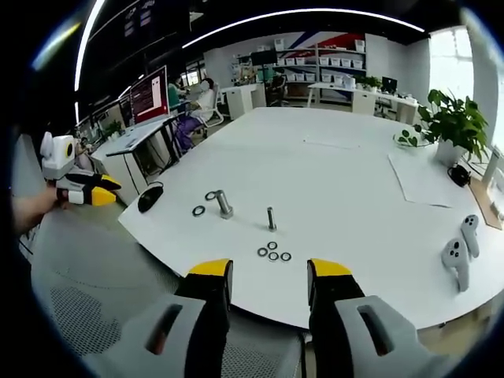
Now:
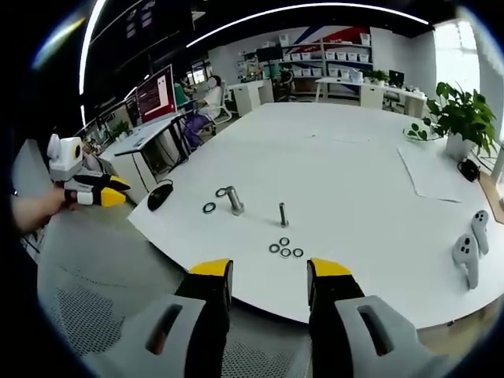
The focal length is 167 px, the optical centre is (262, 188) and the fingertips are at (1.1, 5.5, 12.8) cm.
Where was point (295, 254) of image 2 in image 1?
[283, 258]
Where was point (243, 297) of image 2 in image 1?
[236, 300]
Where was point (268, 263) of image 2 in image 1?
[257, 266]
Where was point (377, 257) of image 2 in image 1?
[367, 261]
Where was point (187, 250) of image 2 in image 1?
[177, 253]
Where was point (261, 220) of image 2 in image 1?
[250, 224]
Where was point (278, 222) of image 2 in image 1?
[266, 226]
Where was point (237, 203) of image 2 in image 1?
[226, 207]
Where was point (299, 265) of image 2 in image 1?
[288, 269]
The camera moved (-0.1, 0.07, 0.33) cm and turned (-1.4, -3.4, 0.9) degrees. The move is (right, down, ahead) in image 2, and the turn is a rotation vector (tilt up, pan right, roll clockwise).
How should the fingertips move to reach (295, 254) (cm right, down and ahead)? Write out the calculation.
Match in image 1: (283, 258)
Lens distortion: small
Corrected for the turn = (283, 258) rotated by (1.4, 3.4, -0.9) degrees = (294, 253)
Shift in x = 294 - 295 = -1 px, too small to triangulate
Depth by eye: about 27.2 cm
Right of the camera: about 5.8 cm
Down from the camera: about 11.5 cm
Offset = (right, down, depth) - fingertips = (5.8, 11.5, 27.2) - (1.1, 5.5, 12.8) = (4.7, 6.0, 14.4) cm
Is that point where the fingertips would close? no
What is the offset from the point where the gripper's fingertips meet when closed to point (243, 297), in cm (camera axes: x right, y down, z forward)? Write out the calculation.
Match in image 1: (236, 300)
Lens distortion: too large to triangulate
Depth by eye: about 22.7 cm
Right of the camera: about -3.1 cm
Down from the camera: about 17.5 cm
Offset = (right, down, depth) - fingertips = (-3.1, 17.5, 22.7) - (1.1, 5.5, 12.8) = (-4.2, 12.0, 9.9) cm
Is that point where the fingertips would close? no
